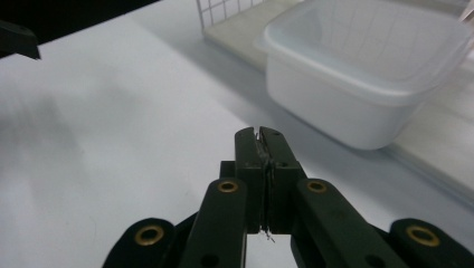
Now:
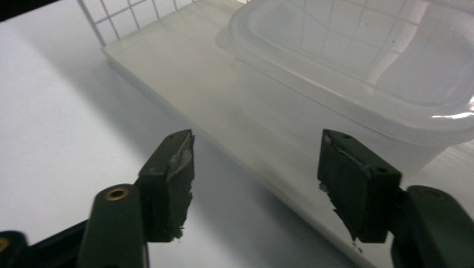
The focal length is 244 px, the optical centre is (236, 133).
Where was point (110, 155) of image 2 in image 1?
[216, 93]
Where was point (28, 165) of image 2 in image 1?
[163, 97]
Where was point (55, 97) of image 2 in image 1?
[171, 60]
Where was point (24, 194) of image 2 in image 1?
[164, 111]
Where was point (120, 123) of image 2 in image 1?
[219, 76]
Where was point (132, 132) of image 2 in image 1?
[229, 81]
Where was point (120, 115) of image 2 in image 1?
[218, 71]
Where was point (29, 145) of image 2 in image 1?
[161, 86]
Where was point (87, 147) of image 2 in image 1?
[200, 89]
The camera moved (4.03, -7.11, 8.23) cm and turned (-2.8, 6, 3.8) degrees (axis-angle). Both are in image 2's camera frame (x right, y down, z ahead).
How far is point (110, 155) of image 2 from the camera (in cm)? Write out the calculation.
In image 1: (216, 93)
Lens distortion: small
Corrected for the turn = (216, 93) rotated by (2.8, -6, -3.8) degrees = (187, 82)
Disparity in x = 187 - 110 = 77 px
Pixels from centre = 187 - 236 = -49 px
Depth = (focal length * move right - pixels from centre * move ahead) / disparity = (244 * 4.03 - (-49) * 8.23) / 77 = (983.32 - (-403.27)) / 77 = 1386.59 / 77 = 18.0 cm
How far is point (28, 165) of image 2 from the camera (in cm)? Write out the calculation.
In image 1: (163, 97)
Lens distortion: small
Corrected for the turn = (163, 97) rotated by (2.8, -6, -3.8) degrees = (131, 89)
Disparity in x = 131 - 28 = 103 px
Pixels from centre = 131 - 236 = -105 px
Depth = (focal length * move right - pixels from centre * move ahead) / disparity = (244 * 4.03 - (-105) * 8.23) / 103 = (983.32 - (-864.15)) / 103 = 1847.47 / 103 = 17.9 cm
